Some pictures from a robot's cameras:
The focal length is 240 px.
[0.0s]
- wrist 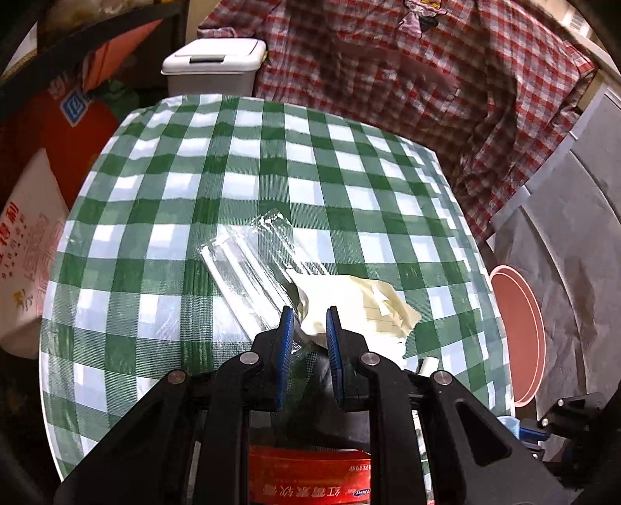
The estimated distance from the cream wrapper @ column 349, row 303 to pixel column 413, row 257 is 11 centimetres.
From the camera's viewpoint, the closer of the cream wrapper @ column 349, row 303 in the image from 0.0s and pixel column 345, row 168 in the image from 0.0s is the cream wrapper @ column 349, row 303 in the image from 0.0s.
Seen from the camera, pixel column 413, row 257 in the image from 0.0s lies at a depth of 22 centimetres.
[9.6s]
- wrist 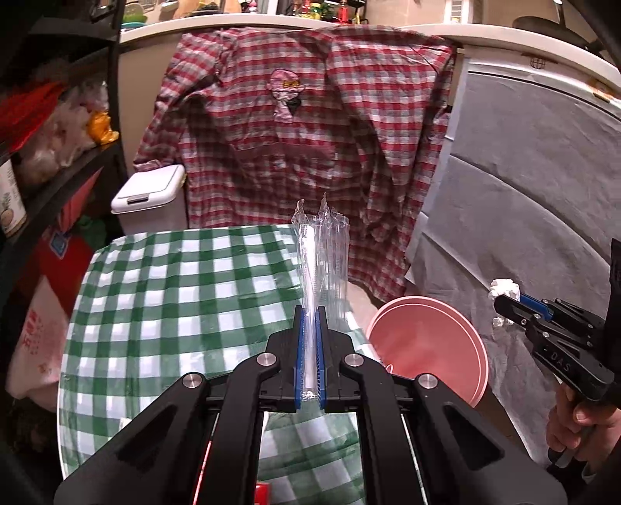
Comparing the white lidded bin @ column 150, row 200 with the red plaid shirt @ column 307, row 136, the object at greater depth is the red plaid shirt.
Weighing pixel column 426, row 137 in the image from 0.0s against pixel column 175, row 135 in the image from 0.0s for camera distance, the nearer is pixel column 175, row 135 in the image from 0.0s.
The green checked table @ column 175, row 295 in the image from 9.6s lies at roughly 32 centimetres from the camera.
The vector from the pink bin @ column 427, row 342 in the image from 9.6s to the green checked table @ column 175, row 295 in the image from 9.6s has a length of 51 centimetres.
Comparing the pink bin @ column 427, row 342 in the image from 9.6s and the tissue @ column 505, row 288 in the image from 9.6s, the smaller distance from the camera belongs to the tissue.
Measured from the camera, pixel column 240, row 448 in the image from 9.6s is 4 centimetres away.
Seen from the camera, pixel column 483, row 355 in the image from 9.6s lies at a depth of 33 centimetres.
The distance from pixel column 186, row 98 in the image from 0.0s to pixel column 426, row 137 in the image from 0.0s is 55 centimetres.
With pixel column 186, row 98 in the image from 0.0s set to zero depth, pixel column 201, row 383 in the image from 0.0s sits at -18 centimetres.
